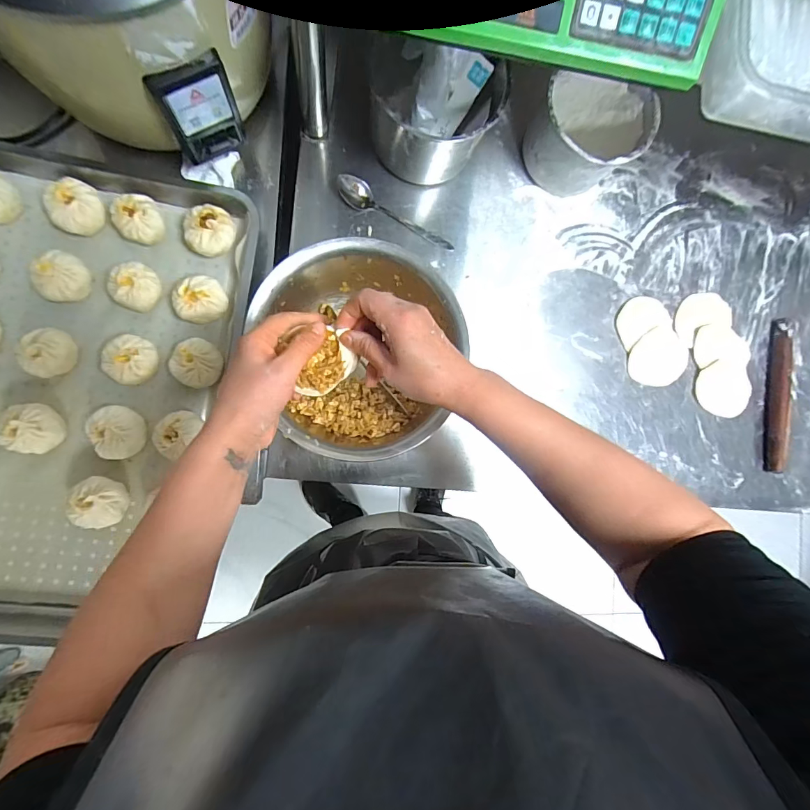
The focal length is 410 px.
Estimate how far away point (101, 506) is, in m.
0.488
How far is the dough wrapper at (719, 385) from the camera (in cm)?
68.1
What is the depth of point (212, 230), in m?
0.531
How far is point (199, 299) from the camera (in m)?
0.521
